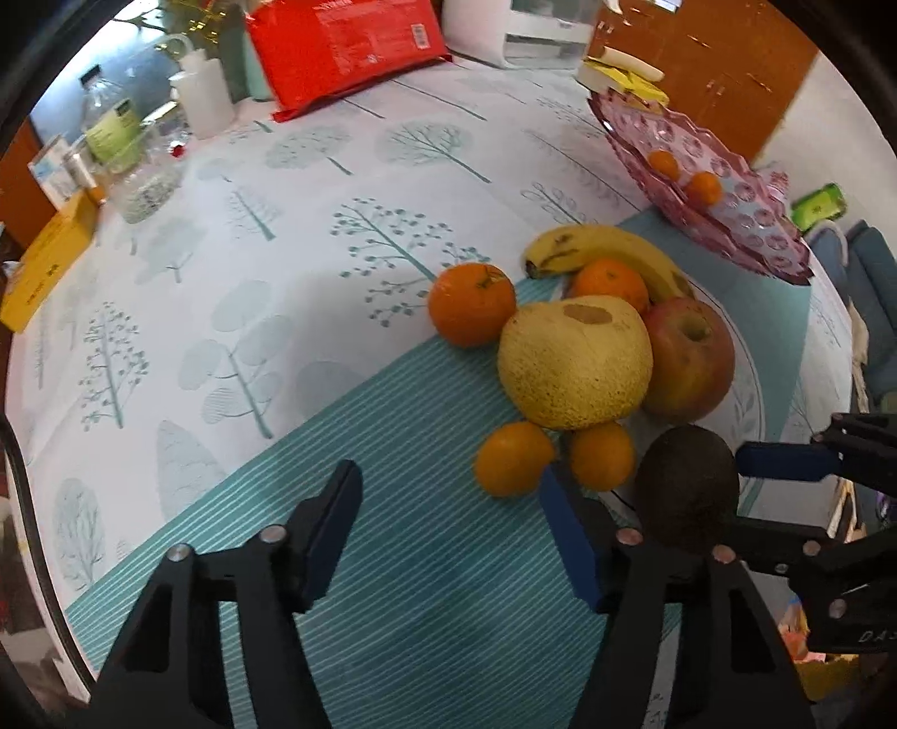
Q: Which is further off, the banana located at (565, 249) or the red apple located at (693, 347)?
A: The banana
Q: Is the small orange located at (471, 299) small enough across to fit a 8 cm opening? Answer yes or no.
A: Yes
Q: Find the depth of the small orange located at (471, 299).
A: ~15.6 cm
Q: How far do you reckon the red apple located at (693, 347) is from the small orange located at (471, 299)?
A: ~11.1 cm
